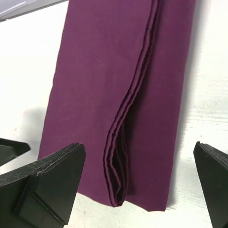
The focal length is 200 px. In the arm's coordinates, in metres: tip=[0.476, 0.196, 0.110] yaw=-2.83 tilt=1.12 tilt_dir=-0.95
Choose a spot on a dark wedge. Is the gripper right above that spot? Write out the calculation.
Dark wedge: at (0, 149)
Where the gripper would land: (182, 148)
Gap right in the picture ≈ -0.218 m
Gap up in the picture ≈ -0.003 m
Picture right, in the arm's axes = (cos(yaw), sin(yaw)) = (cos(-2.83), sin(-2.83)) = (-0.952, -0.307)
Picture up, in the arm's axes = (-sin(yaw), cos(yaw)) = (0.307, -0.952)
Move = gap right · picture right + gap up · picture up = -0.218 · (-0.952, -0.307) + (-0.003) · (0.307, -0.952) = (0.207, 0.070) m
New position = tip + move = (0.476, 0.196) + (0.207, 0.070) = (0.683, 0.266) m
Distance to move = √(0.207² + 0.070²) = 0.219 m
Lined up (within 0.02 m)? 0.219 ≥ 0.02, so no
